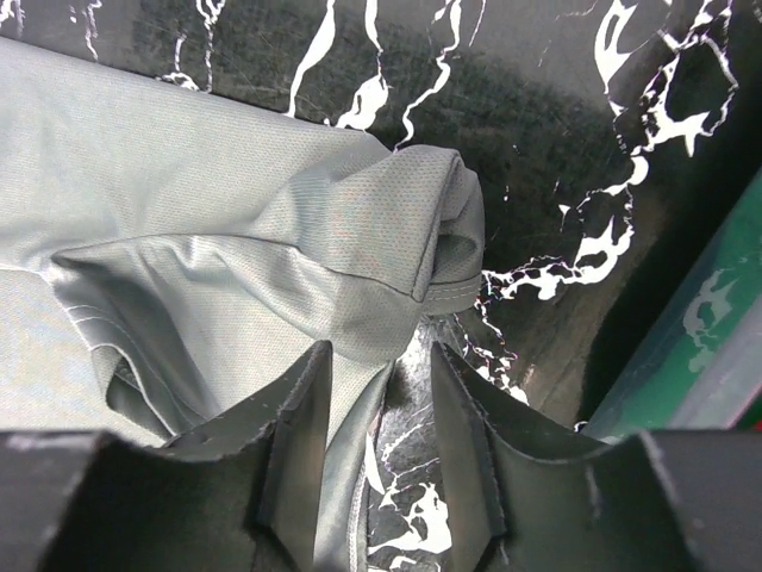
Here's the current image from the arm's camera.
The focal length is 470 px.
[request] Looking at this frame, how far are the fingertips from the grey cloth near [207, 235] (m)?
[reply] 0.097
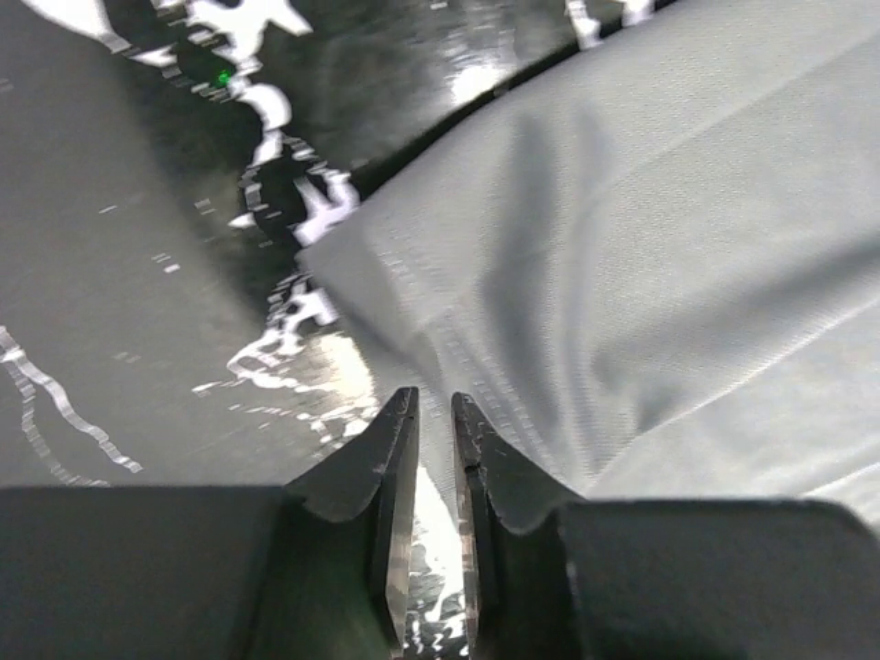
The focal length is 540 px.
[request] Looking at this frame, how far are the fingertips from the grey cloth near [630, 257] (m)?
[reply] 0.075
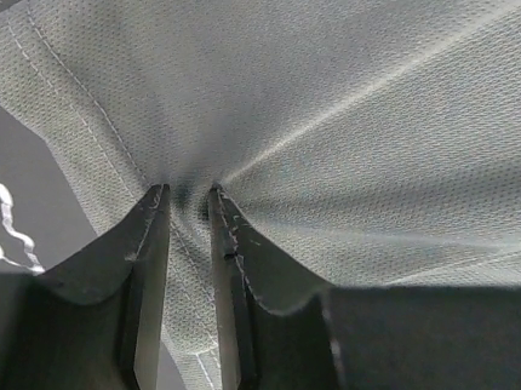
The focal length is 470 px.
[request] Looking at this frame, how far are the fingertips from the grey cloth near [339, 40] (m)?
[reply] 0.066
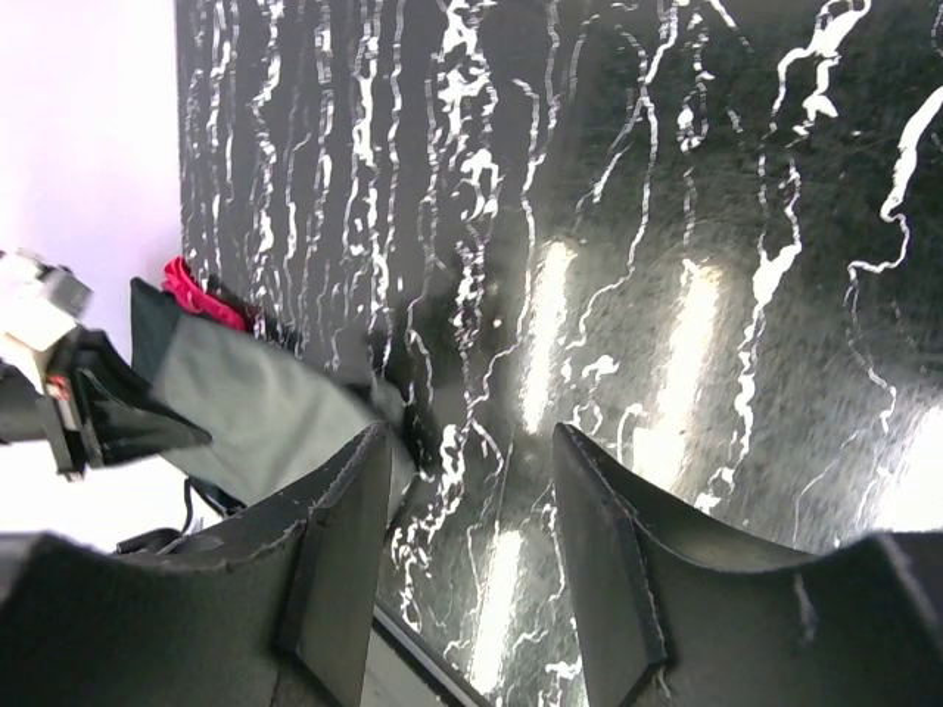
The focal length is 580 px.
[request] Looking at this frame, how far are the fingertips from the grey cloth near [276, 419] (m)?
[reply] 0.367
